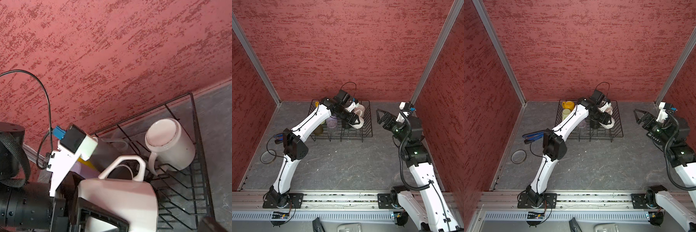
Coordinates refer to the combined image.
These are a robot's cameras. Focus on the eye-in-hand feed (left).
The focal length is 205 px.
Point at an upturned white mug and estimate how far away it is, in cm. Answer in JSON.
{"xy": [169, 143], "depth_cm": 40.9}
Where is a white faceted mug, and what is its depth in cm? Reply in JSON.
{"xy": [121, 200], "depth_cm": 28.0}
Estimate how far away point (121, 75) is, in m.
0.593
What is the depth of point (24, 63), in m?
0.628
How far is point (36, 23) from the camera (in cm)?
52.5
